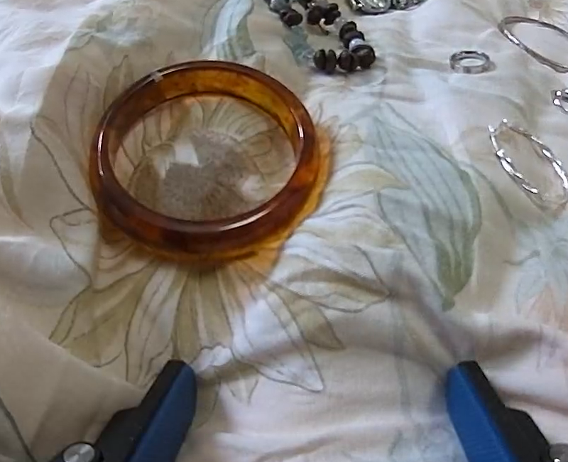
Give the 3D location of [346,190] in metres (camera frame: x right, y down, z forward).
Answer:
(0.019, -0.012, 0.130)

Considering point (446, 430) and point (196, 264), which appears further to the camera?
point (196, 264)

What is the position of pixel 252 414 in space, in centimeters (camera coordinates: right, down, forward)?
(-0.8, 4.2, 9.4)

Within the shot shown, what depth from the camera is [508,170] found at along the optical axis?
0.142m

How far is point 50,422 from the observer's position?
3.05 inches

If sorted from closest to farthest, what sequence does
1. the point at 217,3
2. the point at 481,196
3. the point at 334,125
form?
1. the point at 481,196
2. the point at 334,125
3. the point at 217,3

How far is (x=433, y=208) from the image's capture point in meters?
0.126

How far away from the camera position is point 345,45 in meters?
0.194

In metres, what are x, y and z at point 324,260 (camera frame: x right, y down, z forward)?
(0.011, 0.008, 0.113)

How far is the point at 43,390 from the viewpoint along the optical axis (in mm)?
81

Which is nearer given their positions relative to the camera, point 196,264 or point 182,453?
point 182,453

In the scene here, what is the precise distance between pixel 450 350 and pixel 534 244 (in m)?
0.054

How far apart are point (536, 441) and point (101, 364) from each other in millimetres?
100

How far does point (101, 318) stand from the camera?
103mm

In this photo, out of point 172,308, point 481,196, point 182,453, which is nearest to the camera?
point 182,453

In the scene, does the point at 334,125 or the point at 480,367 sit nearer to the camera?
the point at 480,367

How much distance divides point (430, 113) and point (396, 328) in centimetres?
9.6

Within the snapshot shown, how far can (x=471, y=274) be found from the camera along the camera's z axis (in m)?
0.114

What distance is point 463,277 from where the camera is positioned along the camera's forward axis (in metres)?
0.113

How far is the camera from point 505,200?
133 millimetres

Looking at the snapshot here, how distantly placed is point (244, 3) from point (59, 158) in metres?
0.118

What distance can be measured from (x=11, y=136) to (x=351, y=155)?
4.29 inches

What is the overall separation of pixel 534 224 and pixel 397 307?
0.214 feet
